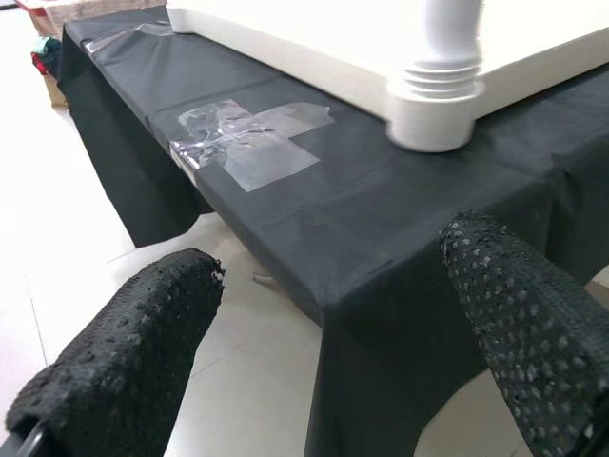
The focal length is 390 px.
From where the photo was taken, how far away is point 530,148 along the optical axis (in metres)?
0.236

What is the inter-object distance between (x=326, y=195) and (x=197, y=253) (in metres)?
0.128

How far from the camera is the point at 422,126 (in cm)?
23.0

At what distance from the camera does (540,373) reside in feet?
0.216

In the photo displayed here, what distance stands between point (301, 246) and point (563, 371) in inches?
5.27

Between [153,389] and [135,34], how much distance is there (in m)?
0.603

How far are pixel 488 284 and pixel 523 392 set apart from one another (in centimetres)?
2.1

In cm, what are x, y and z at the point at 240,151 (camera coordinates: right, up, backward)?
(-4.9, 4.9, -26.6)

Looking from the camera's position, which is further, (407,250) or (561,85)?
(561,85)

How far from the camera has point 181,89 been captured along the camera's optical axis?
37.0 cm

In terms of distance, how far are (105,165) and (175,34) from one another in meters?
0.438

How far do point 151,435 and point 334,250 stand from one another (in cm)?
12.5

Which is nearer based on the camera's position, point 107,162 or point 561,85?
point 561,85

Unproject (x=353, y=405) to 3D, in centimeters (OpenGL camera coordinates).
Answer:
(2.1, -9.2, -19.4)

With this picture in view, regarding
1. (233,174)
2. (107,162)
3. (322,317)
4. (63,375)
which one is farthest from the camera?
(107,162)

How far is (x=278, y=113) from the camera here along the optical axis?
306 mm

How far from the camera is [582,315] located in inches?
2.44

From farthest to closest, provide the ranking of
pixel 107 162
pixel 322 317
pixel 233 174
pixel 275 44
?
pixel 107 162
pixel 275 44
pixel 233 174
pixel 322 317

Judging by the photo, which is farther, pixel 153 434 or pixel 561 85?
pixel 561 85

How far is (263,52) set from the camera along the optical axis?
399mm

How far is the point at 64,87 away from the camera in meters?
0.753

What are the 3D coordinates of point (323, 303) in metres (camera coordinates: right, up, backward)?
(0.005, -0.033, -0.160)

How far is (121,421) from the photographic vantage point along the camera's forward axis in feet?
0.189
